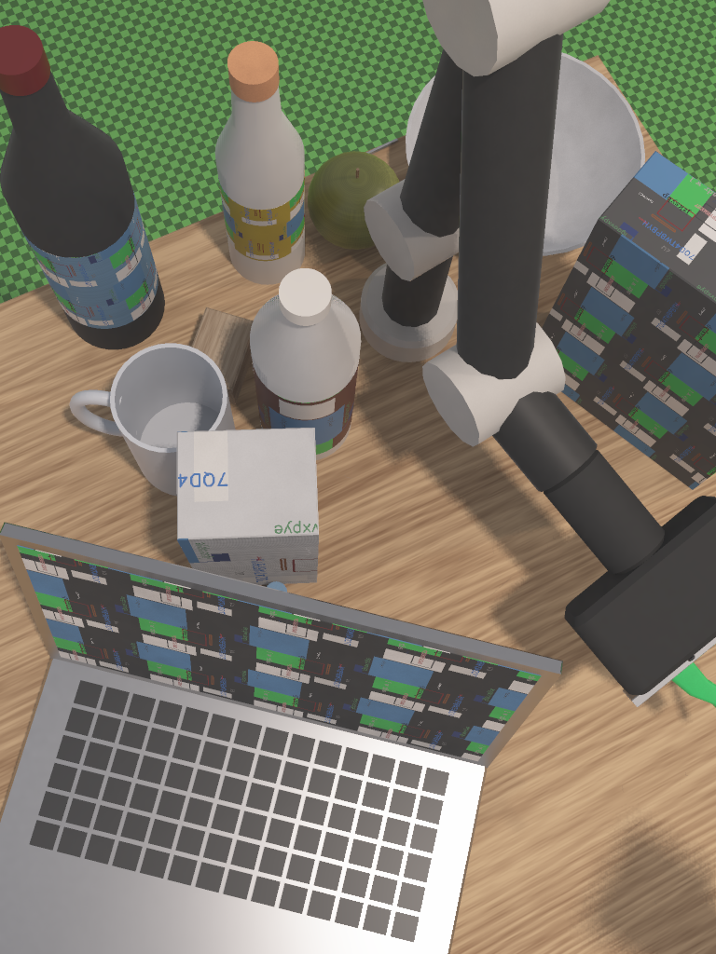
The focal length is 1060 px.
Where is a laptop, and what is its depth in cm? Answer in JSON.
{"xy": [242, 765], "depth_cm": 72.6}
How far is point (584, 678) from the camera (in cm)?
76.5
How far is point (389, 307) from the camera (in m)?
0.79
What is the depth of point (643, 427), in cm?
78.0
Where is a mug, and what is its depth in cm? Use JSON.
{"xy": [159, 406], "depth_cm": 79.4}
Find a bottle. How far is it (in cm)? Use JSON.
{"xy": [75, 204], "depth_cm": 62.9}
